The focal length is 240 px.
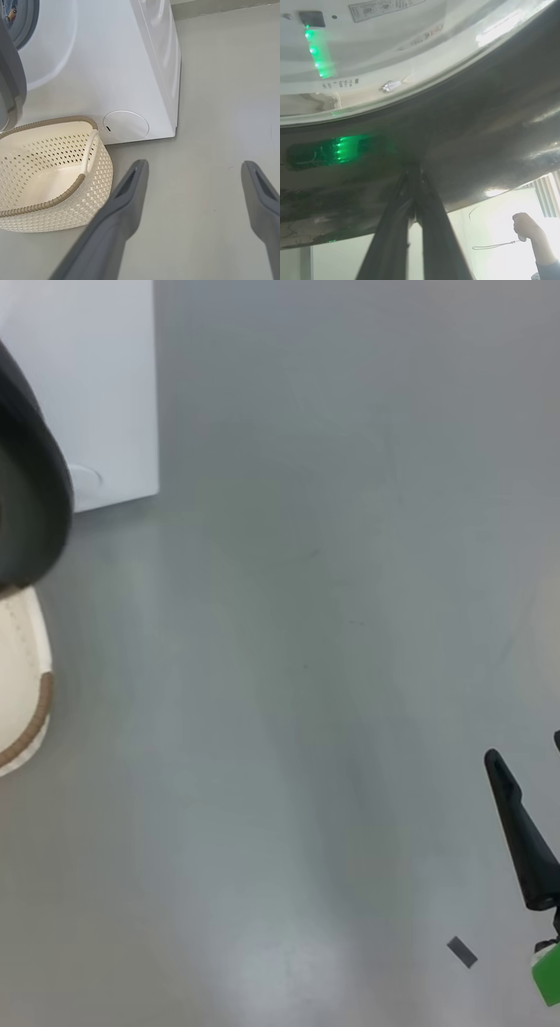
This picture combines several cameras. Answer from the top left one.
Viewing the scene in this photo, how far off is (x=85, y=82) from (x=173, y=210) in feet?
0.984

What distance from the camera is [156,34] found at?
1.546 feet

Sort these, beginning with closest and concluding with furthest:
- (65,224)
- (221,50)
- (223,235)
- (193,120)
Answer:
(223,235)
(65,224)
(193,120)
(221,50)

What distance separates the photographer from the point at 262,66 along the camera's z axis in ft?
2.159

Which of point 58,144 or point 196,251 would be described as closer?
point 196,251

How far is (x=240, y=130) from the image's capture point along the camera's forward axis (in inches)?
20.68

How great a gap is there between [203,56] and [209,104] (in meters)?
0.262

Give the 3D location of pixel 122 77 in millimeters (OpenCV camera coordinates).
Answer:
(-32, -118, 451)

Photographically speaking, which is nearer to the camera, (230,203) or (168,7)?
(230,203)

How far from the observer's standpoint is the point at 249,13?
921mm

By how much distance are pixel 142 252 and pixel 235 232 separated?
0.167 meters

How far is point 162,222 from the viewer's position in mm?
450

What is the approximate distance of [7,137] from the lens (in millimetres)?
593

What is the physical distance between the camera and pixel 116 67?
1.430 feet

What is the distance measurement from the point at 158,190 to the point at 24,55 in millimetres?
365

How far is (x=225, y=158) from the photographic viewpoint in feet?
1.606

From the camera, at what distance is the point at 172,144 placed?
571 mm

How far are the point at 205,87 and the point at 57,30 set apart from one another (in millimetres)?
422

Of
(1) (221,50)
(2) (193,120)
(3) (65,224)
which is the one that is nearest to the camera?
(3) (65,224)

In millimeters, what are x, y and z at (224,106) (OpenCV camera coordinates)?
(223, -89, 597)

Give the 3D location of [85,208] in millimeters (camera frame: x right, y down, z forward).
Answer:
(-96, 125, 463)

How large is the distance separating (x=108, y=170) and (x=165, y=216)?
0.531 feet

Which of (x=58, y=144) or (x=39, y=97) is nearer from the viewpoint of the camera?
(x=39, y=97)
